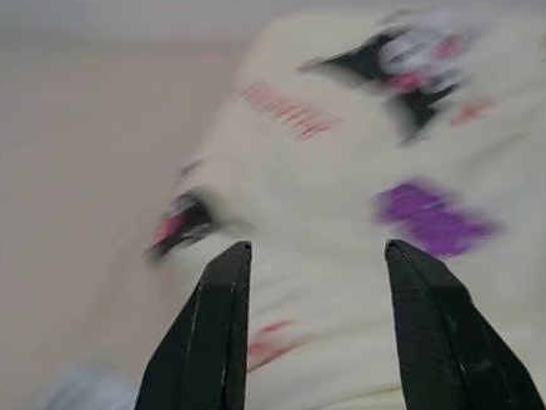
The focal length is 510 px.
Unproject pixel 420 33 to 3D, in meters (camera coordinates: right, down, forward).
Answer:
(0.204, -0.237, 0.694)

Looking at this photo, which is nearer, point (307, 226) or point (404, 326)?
point (404, 326)

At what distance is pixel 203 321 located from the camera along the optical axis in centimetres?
8.1

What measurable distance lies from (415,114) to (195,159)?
26.8 centimetres

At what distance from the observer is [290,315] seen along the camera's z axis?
0.340 meters

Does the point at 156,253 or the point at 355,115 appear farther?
the point at 355,115

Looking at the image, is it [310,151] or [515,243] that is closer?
[515,243]

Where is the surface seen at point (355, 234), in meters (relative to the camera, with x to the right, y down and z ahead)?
(0.075, 0.027, 0.461)

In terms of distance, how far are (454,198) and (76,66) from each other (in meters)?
0.712

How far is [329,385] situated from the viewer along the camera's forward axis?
0.301 meters

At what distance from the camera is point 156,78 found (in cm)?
84.7

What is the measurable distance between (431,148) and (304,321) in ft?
1.017

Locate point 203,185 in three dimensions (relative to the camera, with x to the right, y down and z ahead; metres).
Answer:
(-0.075, -0.021, 0.539)

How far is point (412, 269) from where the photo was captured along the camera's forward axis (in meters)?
0.096

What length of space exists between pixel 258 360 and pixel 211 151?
0.997 ft

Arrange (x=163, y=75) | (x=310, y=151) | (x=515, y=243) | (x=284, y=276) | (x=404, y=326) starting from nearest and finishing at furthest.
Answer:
(x=404, y=326) < (x=284, y=276) < (x=515, y=243) < (x=310, y=151) < (x=163, y=75)

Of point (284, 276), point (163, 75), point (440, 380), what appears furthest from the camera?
point (163, 75)

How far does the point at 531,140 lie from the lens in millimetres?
559

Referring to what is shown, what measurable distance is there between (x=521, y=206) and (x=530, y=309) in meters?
0.121

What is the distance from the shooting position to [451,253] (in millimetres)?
438

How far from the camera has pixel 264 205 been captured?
1.642 ft

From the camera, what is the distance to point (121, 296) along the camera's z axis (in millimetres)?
516

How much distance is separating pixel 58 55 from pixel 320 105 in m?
0.580
